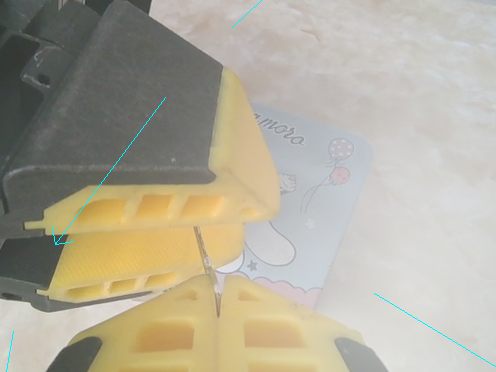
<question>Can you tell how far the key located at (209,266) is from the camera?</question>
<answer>11.5 cm</answer>
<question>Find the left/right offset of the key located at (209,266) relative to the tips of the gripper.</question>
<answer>left 0.3 cm</answer>
